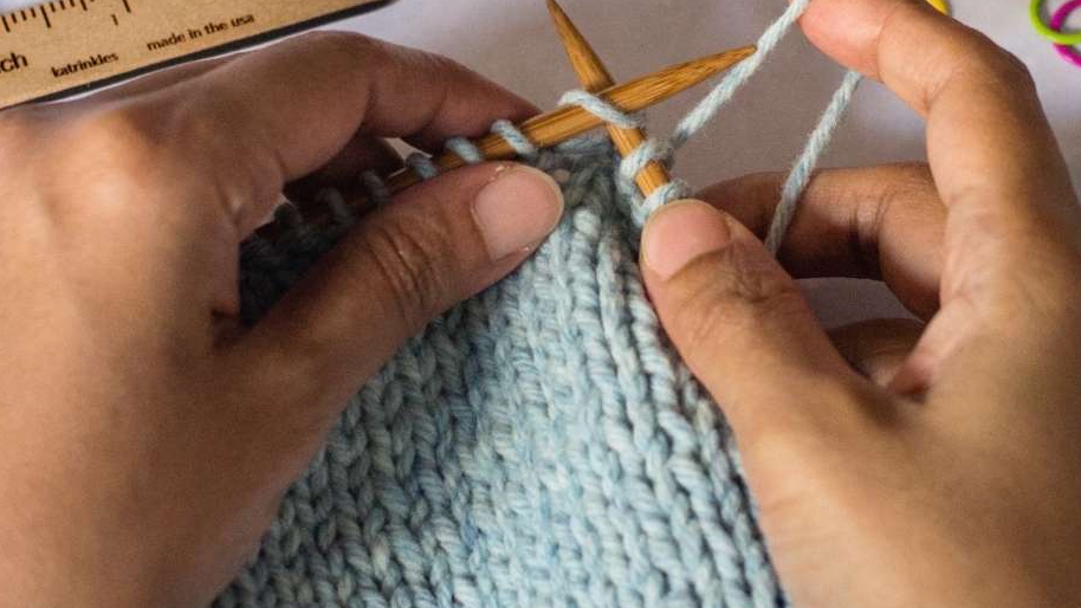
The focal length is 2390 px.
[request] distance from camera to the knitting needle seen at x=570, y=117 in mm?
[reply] approximately 378 mm
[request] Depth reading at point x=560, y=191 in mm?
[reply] approximately 371 mm
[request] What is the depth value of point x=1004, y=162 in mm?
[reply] approximately 352 mm
